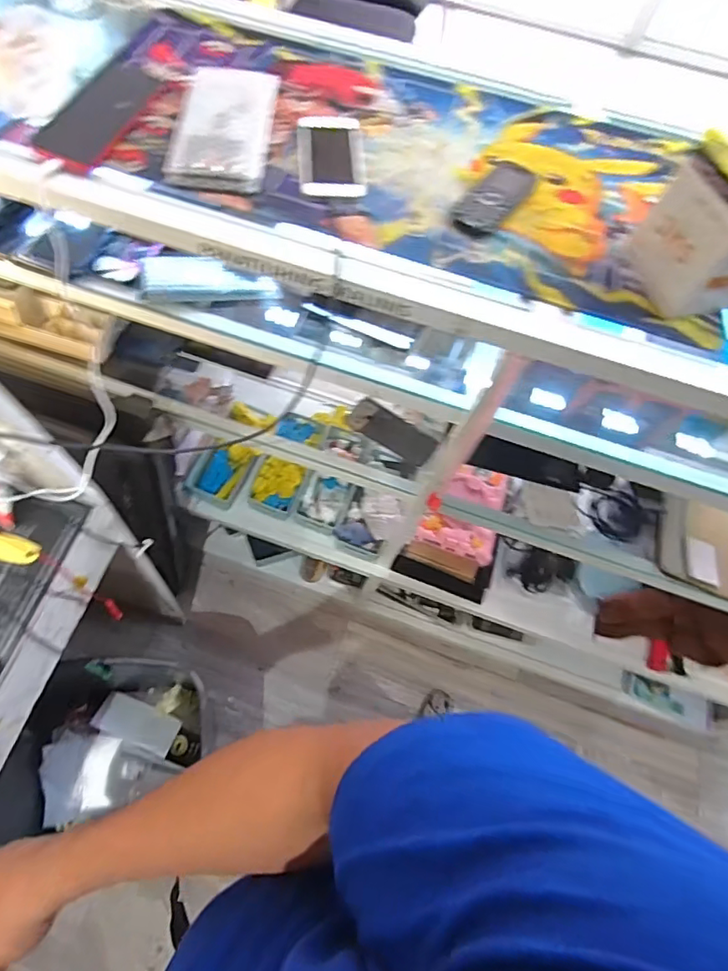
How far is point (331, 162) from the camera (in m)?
0.548
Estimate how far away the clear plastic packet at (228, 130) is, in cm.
55.5
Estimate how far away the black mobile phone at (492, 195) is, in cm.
54.0
